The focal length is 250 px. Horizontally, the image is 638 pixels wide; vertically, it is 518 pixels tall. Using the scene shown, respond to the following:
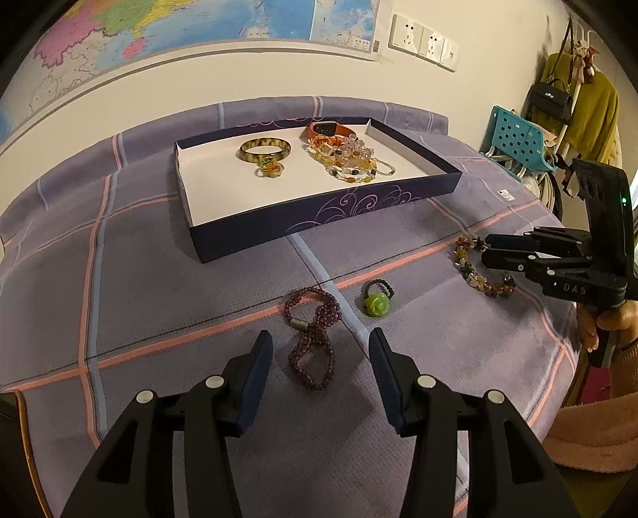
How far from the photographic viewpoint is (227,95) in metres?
0.288

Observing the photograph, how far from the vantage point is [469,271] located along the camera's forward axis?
0.176 metres

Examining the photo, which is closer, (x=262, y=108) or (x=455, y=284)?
(x=455, y=284)

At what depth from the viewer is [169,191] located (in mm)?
201

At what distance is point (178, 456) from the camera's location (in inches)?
3.08

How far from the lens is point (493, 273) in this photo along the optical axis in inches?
7.17

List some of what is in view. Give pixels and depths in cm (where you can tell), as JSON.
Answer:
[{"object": "shallow dark navy tray", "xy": [319, 217], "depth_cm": 18.2}, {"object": "mustard garment", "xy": [594, 116]}, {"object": "round worktop", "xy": [139, 255], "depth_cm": 14.9}, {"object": "teal perforated chair", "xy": [514, 137]}, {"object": "twisted maroon bead bracelet", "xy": [313, 339]}, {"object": "green rose ring", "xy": [376, 302]}]

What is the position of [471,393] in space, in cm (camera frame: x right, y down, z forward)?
(9.2, 7.2, 11.5)

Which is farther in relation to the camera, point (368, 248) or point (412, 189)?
point (412, 189)

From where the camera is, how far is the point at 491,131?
64.2 centimetres

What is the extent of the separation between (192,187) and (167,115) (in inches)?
7.80

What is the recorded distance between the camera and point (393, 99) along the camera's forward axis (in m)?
0.428

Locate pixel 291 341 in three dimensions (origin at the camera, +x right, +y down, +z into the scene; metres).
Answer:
(-0.015, 0.036, 0.129)

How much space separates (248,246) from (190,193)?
101mm

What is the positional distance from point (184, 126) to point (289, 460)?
404mm

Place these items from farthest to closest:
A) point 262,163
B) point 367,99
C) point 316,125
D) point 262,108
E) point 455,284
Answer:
point 367,99
point 262,108
point 316,125
point 262,163
point 455,284

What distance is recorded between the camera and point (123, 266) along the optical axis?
14.1 cm

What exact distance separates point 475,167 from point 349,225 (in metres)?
0.346
